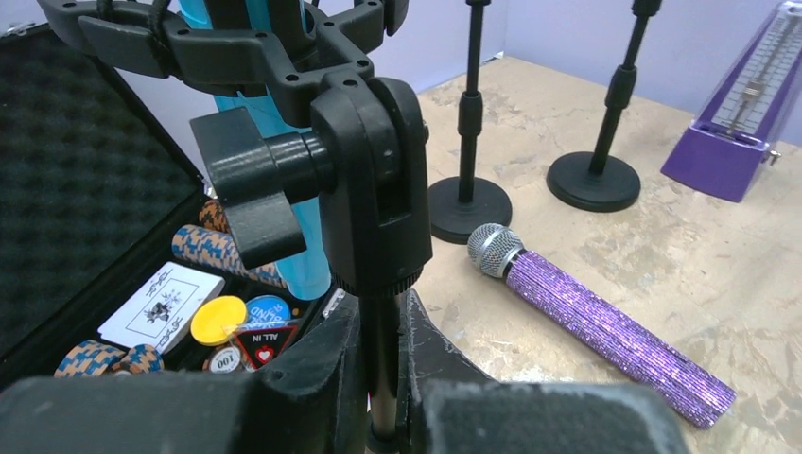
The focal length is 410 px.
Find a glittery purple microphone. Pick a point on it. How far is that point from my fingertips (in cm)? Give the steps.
Where the fingertips would meet: pixel (385, 297), depth ≈ 14.8 cm
Glittery purple microphone: pixel (608, 331), depth ≈ 32.3 cm
Ahead = object depth - fingertip depth = 32.3 - 14.8 = 17.5 cm
Right of the fingertips ≈ 16.9 cm
Down from the fingertips ≈ 5.7 cm
Straight-line distance = sqrt(ahead^2 + right^2 + down^2) = sqrt(17.5^2 + 16.9^2 + 5.7^2) = 25.0 cm
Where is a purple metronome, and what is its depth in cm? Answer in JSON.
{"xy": [727, 141], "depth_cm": 45.2}
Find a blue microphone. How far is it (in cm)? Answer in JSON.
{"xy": [305, 267], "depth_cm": 20.0}
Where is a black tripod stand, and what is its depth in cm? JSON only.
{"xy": [591, 180], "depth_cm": 49.4}
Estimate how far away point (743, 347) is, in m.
0.34
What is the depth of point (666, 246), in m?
0.43
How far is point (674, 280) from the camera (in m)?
0.40
